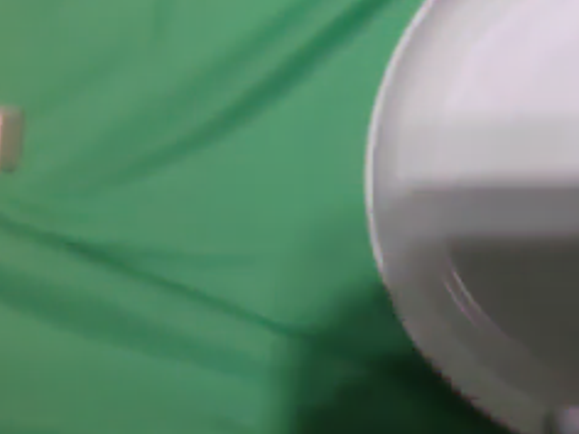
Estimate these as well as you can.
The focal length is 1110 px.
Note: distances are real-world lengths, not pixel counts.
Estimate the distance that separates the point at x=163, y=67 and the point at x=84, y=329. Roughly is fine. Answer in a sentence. That's roughly 99 mm.
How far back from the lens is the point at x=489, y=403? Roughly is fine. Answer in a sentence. The camera is 383 mm from the point at x=489, y=403.
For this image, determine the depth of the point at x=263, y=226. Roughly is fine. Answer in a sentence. It's roughly 404 mm from the lens.
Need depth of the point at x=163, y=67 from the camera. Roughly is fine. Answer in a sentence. I'd estimate 399 mm.
